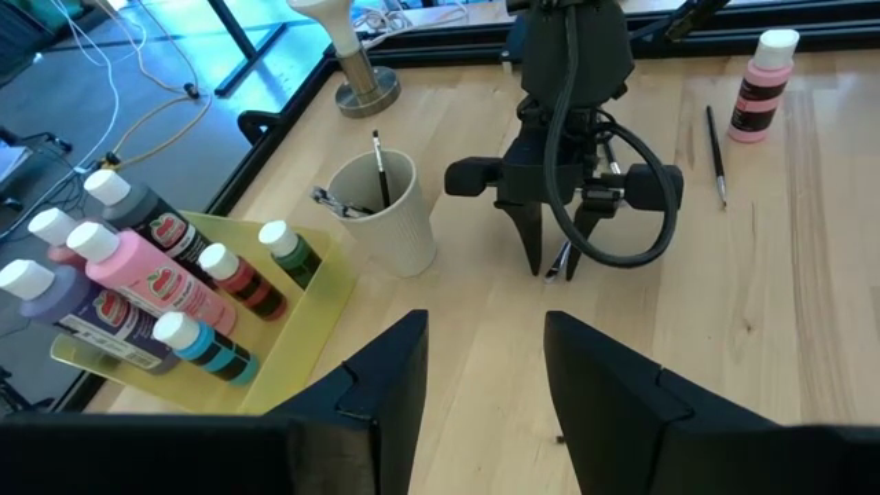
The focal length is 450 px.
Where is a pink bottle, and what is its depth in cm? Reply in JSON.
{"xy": [129, 267], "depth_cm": 36.4}
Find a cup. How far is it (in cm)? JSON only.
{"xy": [392, 233], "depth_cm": 38.1}
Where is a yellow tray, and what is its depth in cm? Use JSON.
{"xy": [285, 341], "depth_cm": 36.7}
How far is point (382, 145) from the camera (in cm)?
58.7
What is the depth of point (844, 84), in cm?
44.4
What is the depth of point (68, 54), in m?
3.963
